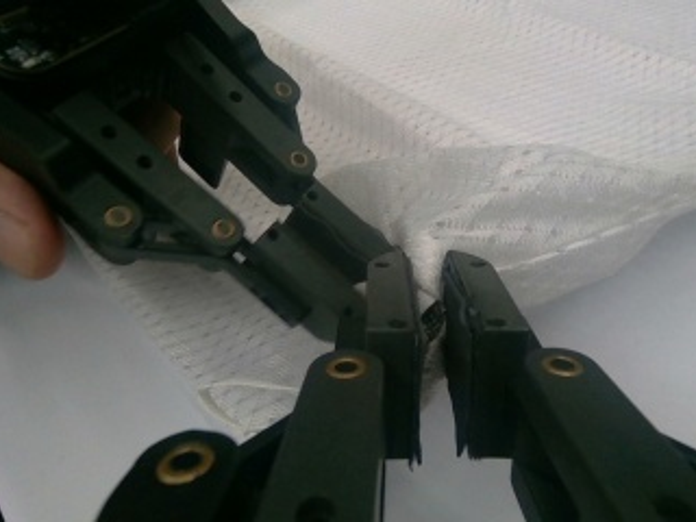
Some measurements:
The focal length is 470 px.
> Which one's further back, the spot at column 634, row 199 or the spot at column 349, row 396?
The spot at column 634, row 199, by depth.
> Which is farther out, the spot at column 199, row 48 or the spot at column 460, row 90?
The spot at column 460, row 90, it's more distant.
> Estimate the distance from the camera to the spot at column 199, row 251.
I'd estimate 0.121 m.
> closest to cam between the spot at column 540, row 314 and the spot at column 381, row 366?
The closer one is the spot at column 381, row 366.
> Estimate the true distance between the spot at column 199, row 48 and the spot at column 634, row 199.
The distance is about 0.144 m.
